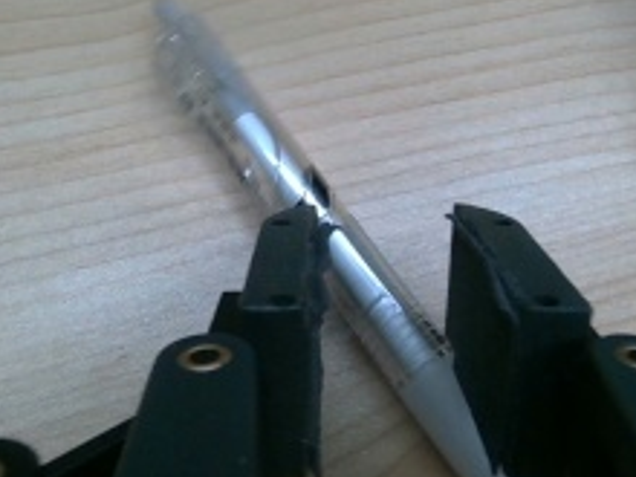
Checking: how far is pixel column 226, row 359 from my camera right now (metres)? Answer: 0.069 m
Pixel column 226, row 359 to pixel column 218, row 151, how far (metres)? Answer: 0.065 m
Estimate depth: pixel column 218, row 151. Report lengths in metres. Answer: 0.126 m
depth from camera for pixel column 455, row 62
Report lengths in metres. Answer: 0.145 m
Is the separation between pixel column 435, row 357 and the camera under 0.2 m? Answer: yes
Pixel column 455, row 62 to pixel column 539, row 276, how far (metres)? Answer: 0.082 m
0.06 m: is pixel column 417, row 183 farther than that from the camera? Answer: yes
